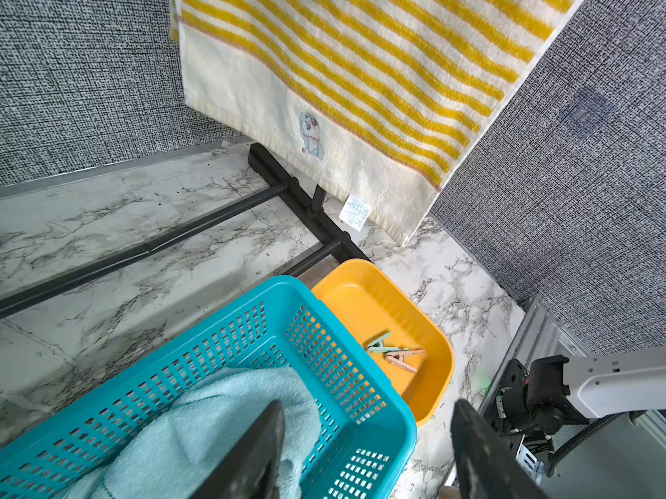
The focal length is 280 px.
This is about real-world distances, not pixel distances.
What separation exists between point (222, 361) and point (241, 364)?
3.4 centimetres

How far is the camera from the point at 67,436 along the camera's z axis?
10.18 inches

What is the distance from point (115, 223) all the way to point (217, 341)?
261 mm

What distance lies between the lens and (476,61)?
0.213 m

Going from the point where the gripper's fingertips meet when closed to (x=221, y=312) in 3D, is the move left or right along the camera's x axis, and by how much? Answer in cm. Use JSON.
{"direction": "left", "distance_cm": 13.5}

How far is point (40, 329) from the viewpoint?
36.8 centimetres

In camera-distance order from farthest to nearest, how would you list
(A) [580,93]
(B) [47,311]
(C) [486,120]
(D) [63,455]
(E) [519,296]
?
(E) [519,296]
(A) [580,93]
(B) [47,311]
(D) [63,455]
(C) [486,120]

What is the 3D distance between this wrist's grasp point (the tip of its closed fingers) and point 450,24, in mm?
259

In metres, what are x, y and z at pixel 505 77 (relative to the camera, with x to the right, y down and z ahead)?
(0.137, -0.128, 0.209)

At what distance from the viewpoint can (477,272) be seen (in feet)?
2.113

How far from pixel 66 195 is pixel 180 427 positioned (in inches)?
14.77

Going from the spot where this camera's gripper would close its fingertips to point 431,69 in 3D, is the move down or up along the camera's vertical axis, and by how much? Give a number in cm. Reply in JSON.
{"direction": "up", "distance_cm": 19.8}

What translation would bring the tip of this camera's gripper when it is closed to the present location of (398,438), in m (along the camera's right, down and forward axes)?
(0.066, 0.157, 0.224)

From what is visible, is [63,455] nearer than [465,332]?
Yes

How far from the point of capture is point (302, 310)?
14.59 inches

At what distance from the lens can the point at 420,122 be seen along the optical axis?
268 millimetres

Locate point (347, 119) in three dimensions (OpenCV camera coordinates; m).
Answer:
(0.018, -0.135, 0.313)

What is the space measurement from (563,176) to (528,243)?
159 mm

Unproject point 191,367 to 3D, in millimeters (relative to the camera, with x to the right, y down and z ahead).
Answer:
(-157, 125, 334)

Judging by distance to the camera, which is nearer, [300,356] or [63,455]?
[63,455]

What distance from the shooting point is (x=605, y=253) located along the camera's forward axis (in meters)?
0.516

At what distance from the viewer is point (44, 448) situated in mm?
250

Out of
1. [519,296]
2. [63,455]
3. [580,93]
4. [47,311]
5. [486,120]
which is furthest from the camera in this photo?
[519,296]

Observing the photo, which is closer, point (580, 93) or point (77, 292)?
point (77, 292)

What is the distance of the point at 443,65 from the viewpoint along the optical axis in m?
0.228

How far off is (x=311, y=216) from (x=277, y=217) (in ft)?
0.216

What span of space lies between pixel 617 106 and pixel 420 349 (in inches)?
20.46
